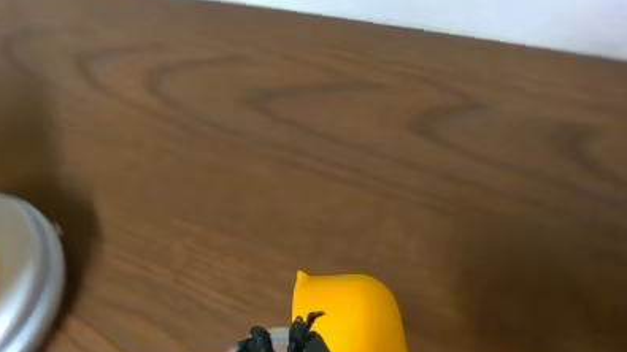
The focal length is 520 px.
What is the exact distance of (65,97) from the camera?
0.47m

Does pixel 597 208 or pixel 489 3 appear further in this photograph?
pixel 489 3

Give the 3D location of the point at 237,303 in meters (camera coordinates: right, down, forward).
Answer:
(-0.051, 0.084, 0.333)

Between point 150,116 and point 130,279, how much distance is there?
0.15 metres

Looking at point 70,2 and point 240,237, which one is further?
point 70,2

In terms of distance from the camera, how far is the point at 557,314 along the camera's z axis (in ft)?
1.00

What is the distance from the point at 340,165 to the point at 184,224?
0.400 ft

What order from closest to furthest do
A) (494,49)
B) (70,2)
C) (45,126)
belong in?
(494,49), (45,126), (70,2)

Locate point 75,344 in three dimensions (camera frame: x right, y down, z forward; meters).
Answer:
(-0.162, 0.115, 0.332)

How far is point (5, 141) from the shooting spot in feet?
1.48

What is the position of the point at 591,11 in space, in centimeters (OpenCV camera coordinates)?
(19.0, -11.3, 37.6)

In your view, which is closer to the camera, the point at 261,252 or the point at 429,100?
the point at 261,252

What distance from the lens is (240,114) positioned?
0.42m

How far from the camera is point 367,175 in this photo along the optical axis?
37.3 cm

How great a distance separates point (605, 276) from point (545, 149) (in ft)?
0.31

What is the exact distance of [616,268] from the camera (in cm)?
31.5

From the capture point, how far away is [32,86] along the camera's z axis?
1.590 ft

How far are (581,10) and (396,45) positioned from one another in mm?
132

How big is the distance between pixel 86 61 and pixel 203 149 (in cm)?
18.5

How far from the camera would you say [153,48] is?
0.48m

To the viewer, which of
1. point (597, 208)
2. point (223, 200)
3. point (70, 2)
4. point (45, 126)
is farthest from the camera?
point (70, 2)

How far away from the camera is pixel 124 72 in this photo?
474 mm

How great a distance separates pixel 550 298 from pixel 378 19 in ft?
0.86
